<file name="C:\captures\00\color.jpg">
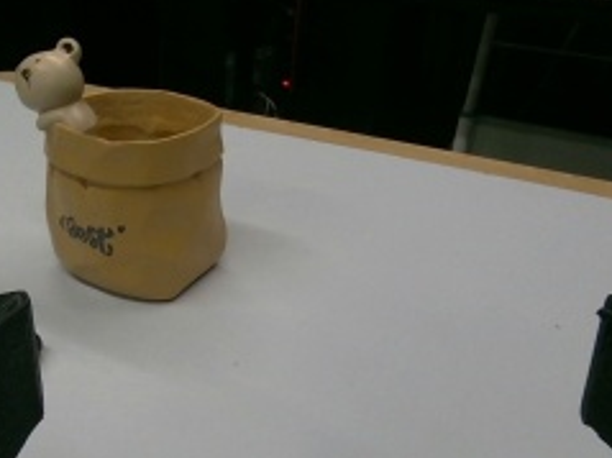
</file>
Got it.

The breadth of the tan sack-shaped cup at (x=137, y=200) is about 7.6 cm.
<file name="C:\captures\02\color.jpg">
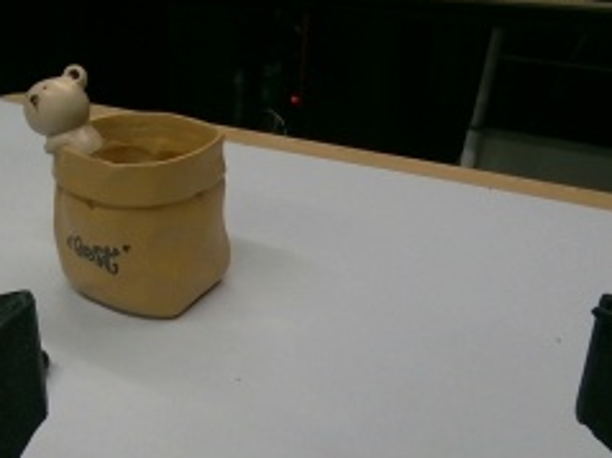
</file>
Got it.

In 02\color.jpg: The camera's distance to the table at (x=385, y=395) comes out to 21.9 cm.
